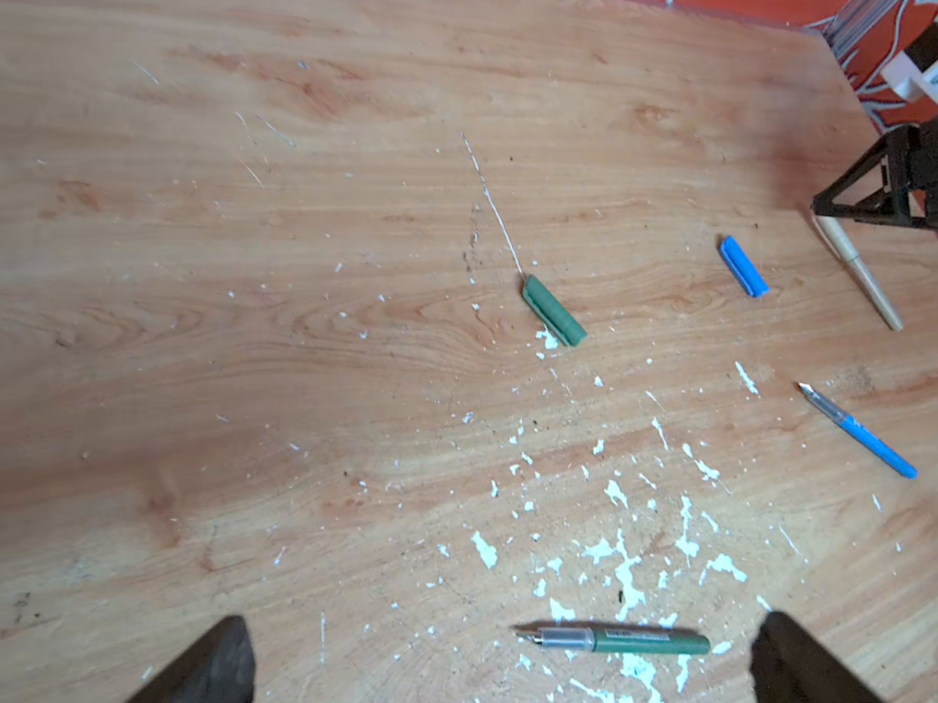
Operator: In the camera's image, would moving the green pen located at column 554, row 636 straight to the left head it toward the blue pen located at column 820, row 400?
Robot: no
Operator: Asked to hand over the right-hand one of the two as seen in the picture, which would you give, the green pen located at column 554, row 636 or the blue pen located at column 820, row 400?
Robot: the blue pen
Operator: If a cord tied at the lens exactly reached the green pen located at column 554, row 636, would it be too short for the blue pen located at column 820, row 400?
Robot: yes
